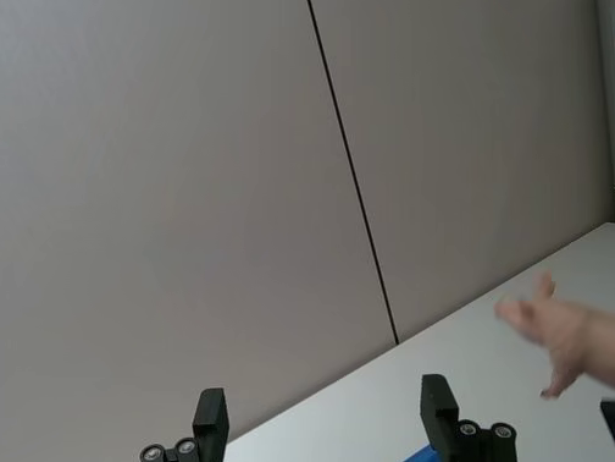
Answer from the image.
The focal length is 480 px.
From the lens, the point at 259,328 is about 52.9 centimetres away.
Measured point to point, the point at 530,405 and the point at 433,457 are 16.9 centimetres apart.
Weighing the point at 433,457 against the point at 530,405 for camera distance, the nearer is the point at 433,457.
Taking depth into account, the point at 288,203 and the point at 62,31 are 26.2 centimetres apart.
